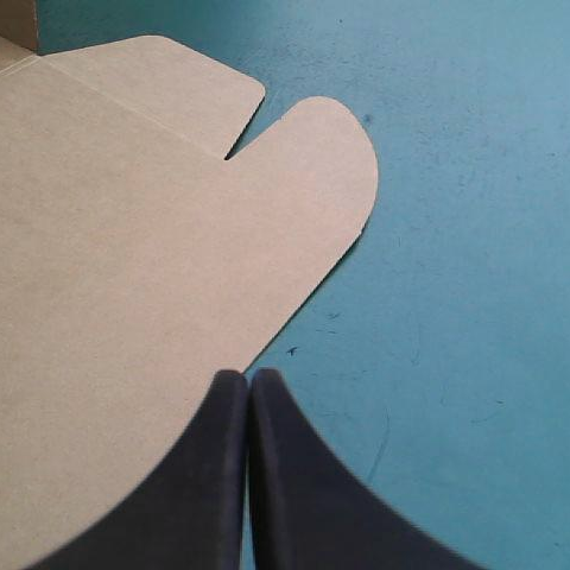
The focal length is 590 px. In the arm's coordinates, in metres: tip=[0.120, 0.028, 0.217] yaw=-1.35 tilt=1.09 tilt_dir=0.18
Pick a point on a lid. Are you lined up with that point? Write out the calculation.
Lid: at (38, 261)
Going straight down, the gripper lands: below the picture
Error right in the picture ~ -0.098 m
Error up in the picture ~ 0.150 m
Picture right, in the arm's axes = (cos(yaw), sin(yaw)) = (cos(-1.35), sin(-1.35)) = (0.219, -0.976)
Picture up, in the arm's axes = (-sin(yaw), cos(yaw)) = (0.976, 0.219)
Move = error right * picture right + error up * picture up = -0.098 * (0.219, -0.976) + 0.150 * (0.976, 0.219) = (0.125, 0.128) m
Target = tip + move = (0.120, 0.028) + (0.125, 0.128) = (0.245, 0.156) m
Distance to move = sqrt(0.125**2 + 0.128**2) = 0.179 m
Lined up (within 0.02 m)? 0.179 >= 0.02, so no
